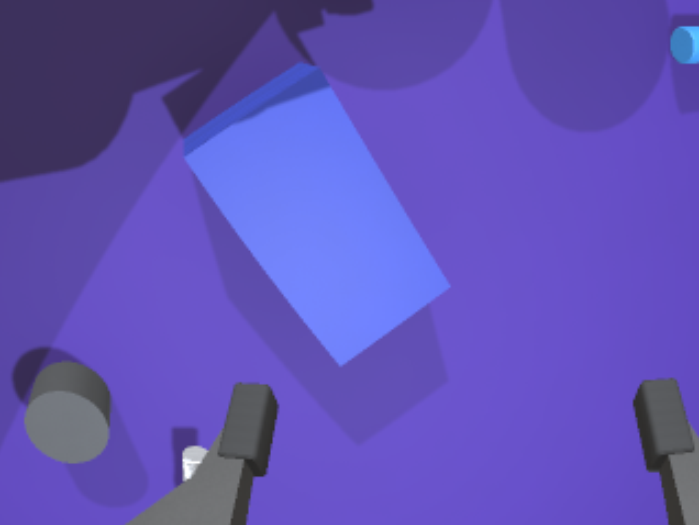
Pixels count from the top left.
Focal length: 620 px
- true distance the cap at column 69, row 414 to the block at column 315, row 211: 5 inches.
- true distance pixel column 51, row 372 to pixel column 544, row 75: 10 inches.
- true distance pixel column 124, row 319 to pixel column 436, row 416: 6 inches.
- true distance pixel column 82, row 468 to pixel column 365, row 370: 5 inches.
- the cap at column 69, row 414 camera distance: 9 inches.
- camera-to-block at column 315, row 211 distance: 8 inches.
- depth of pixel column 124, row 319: 9 inches.
